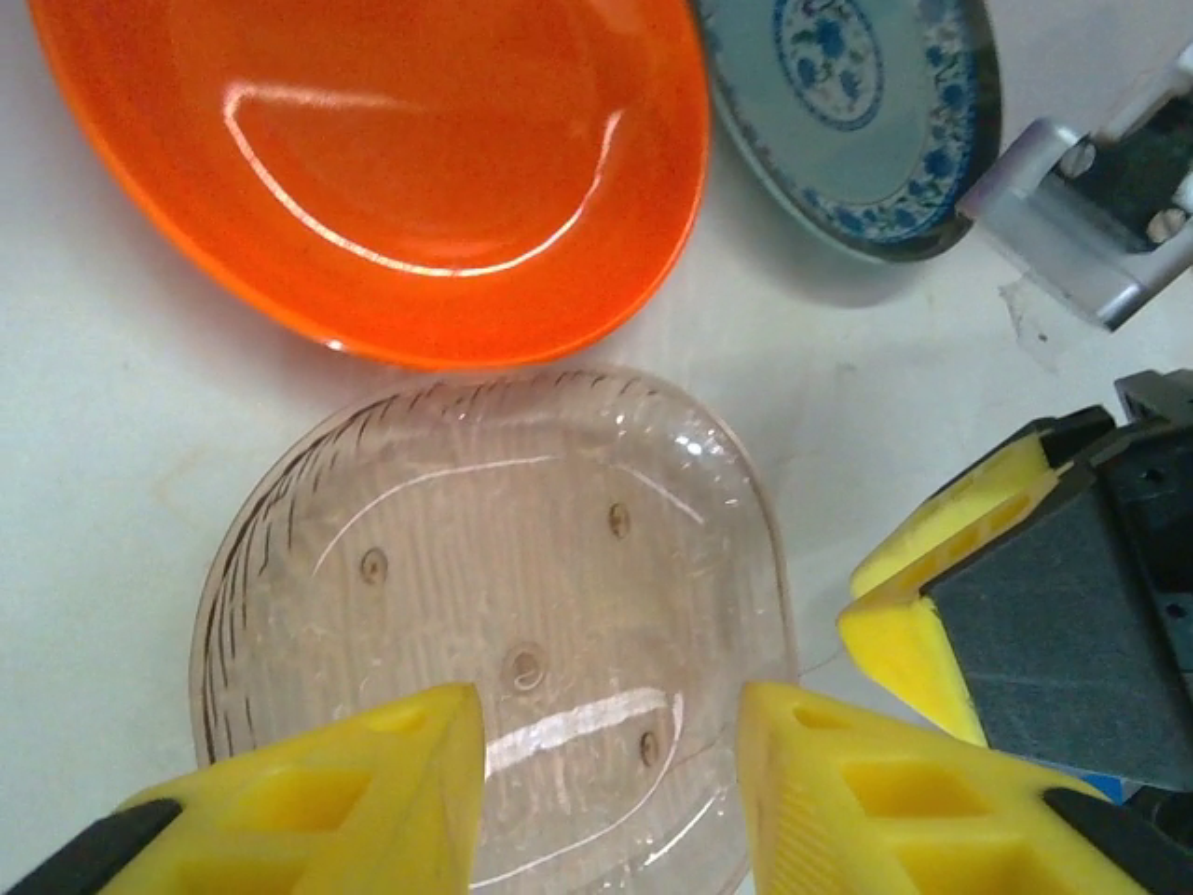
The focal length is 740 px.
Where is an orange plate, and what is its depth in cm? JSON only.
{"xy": [433, 181], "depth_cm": 17.2}
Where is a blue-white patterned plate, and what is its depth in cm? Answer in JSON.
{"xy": [860, 103], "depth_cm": 25.7}
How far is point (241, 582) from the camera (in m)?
0.151
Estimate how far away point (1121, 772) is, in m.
0.139
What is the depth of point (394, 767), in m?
0.070
